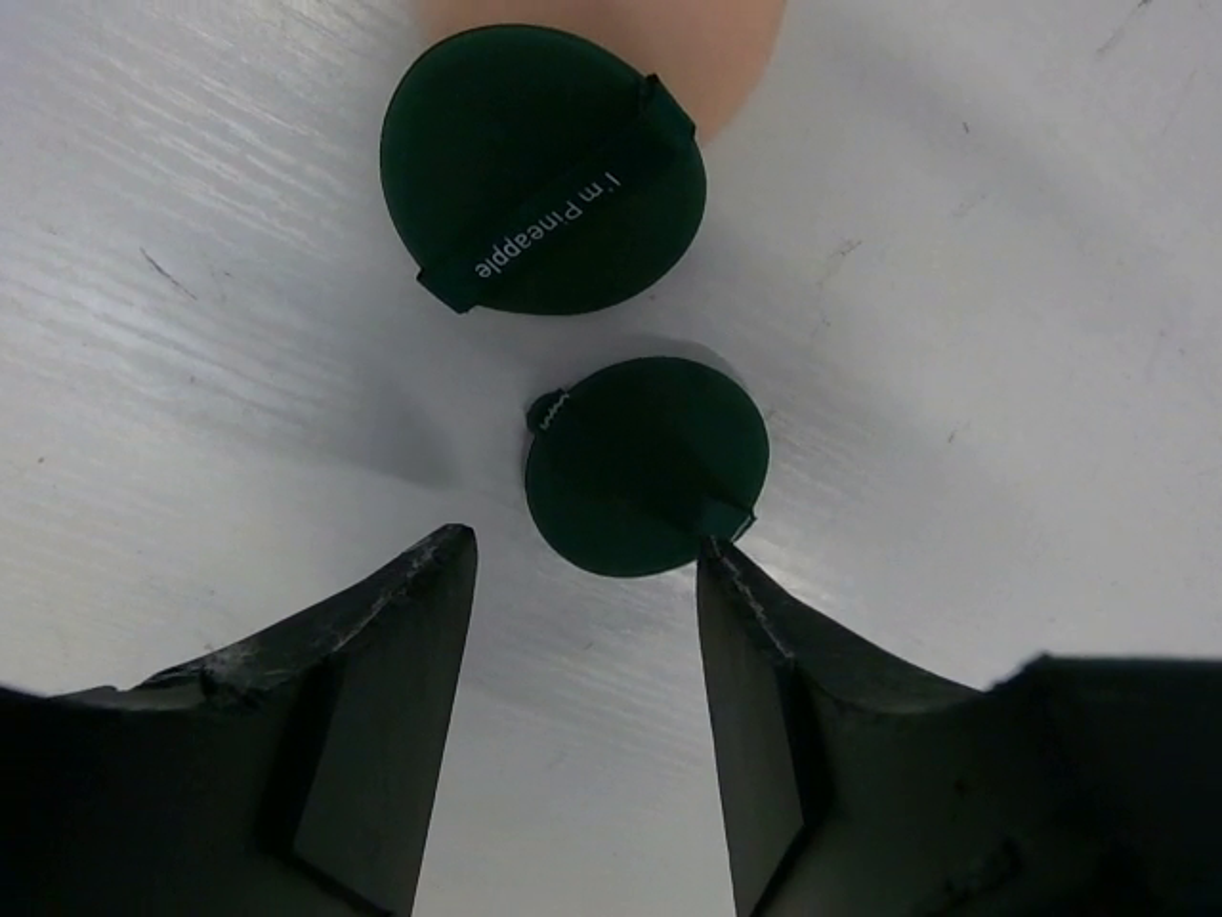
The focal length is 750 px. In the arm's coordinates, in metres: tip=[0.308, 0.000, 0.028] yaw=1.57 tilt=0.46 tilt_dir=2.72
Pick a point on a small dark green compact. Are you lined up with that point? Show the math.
Small dark green compact: at (650, 465)
Spot straight below the gripper: (570, 513)
Gap right in the image ~ 0.017 m
Gap up in the image ~ 0.011 m
Image right, in the arm's axes = (cos(yaw), sin(yaw)) = (cos(1.57), sin(1.57)) = (0.001, 1.000)
Image up, in the arm's axes = (-sin(yaw), cos(yaw)) = (-1.000, 0.001)
Move = gap right * image right + gap up * image up = 0.017 * (0.001, 1.000) + 0.011 * (-1.000, 0.001) = (-0.011, 0.017) m
New position = tip + move = (0.308, 0.000) + (-0.011, 0.017) = (0.297, 0.017) m
Length of the move = sqrt((-0.011)**2 + 0.017**2) = 0.02025 m
Lined up (within 0.02 m)? 0.02025 >= 0.02, so no
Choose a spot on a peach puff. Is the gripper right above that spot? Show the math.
Peach puff: at (711, 39)
Spot straight below the gripper: (570, 513)
Gap right in the image ~ 0.024 m
Gap up in the image ~ 0.090 m
Image right, in the arm's axes = (cos(yaw), sin(yaw)) = (cos(1.57), sin(1.57)) = (0.001, 1.000)
Image up, in the arm's axes = (-sin(yaw), cos(yaw)) = (-1.000, 0.001)
Move = gap right * image right + gap up * image up = 0.024 * (0.001, 1.000) + 0.090 * (-1.000, 0.001) = (-0.090, 0.024) m
New position = tip + move = (0.308, 0.000) + (-0.090, 0.024) = (0.218, 0.024) m
Length of the move = sqrt((-0.090)**2 + 0.024**2) = 0.093 m
Lined up (within 0.02 m)? 0.093 >= 0.02, so no
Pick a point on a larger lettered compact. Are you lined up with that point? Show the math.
Larger lettered compact: at (539, 170)
Spot straight below the gripper: (570, 513)
Gap right in the image ~ -0.005 m
Gap up in the image ~ 0.071 m
Image right, in the arm's axes = (cos(yaw), sin(yaw)) = (cos(1.57), sin(1.57)) = (0.001, 1.000)
Image up, in the arm's axes = (-sin(yaw), cos(yaw)) = (-1.000, 0.001)
Move = gap right * image right + gap up * image up = -0.005 * (0.001, 1.000) + 0.071 * (-1.000, 0.001) = (-0.071, -0.005) m
New position = tip + move = (0.308, 0.000) + (-0.071, -0.005) = (0.237, -0.005) m
Length of the move = sqrt((-0.071)**2 + (-0.005)**2) = 0.071 m
Lined up (within 0.02 m)? 0.071 >= 0.02, so no
